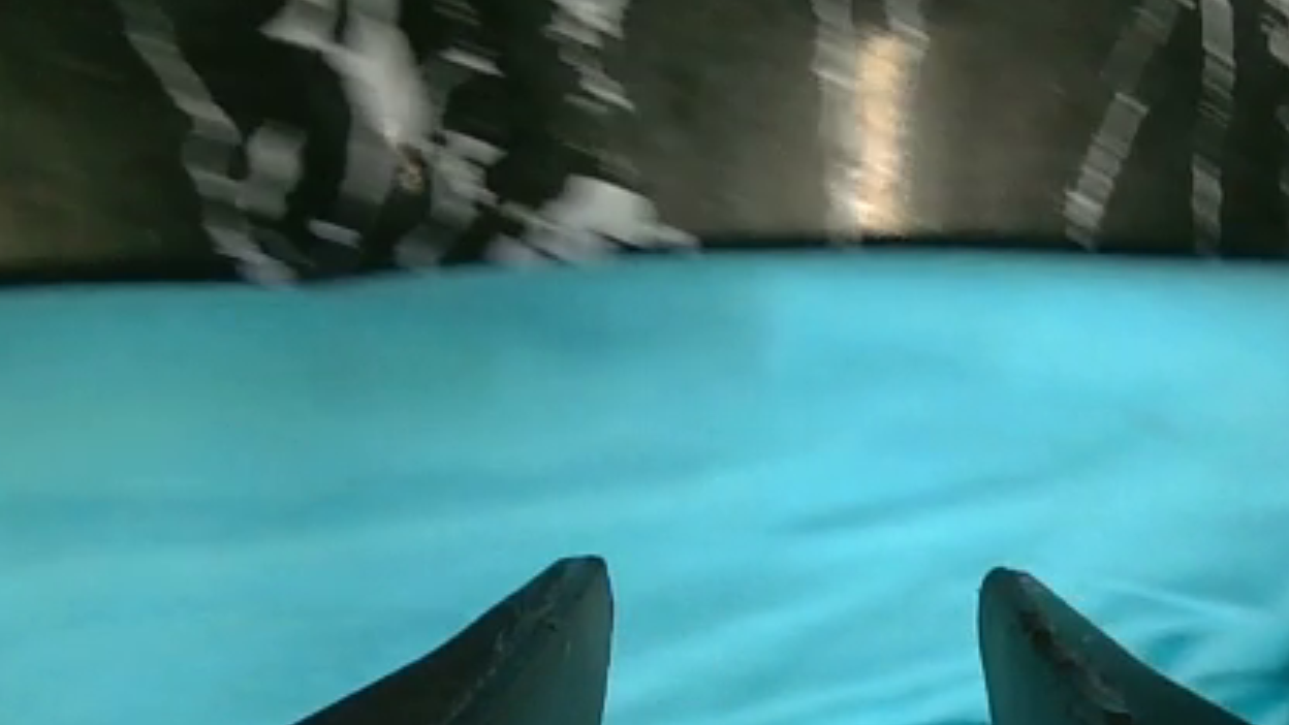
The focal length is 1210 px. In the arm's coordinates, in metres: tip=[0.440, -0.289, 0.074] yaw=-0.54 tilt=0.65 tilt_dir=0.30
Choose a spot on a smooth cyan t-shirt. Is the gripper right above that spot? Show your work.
Smooth cyan t-shirt: pixel (742, 410)
Going straight down, the gripper lands at: (638, 433)
Gap right in the image ≈ 0.018 m
Gap up in the image ≈ 0.001 m
Image right, in the arm's axes = (cos(yaw), sin(yaw)) = (cos(-0.54), sin(-0.54)) = (0.858, -0.514)
Image up, in the arm's axes = (-sin(yaw), cos(yaw)) = (0.514, 0.858)
Move = gap right * image right + gap up * image up = 0.018 * (0.858, -0.514) + 0.001 * (0.514, 0.858) = (0.016, -0.008) m
Goal = tip + move = (0.440, -0.289) + (0.016, -0.008) = (0.456, -0.297) m
Length of the move = sqrt(0.016^2 + (-0.008)^2) = 0.018 m
Lined up (within 0.02 m)? 0.018 < 0.02, so yes
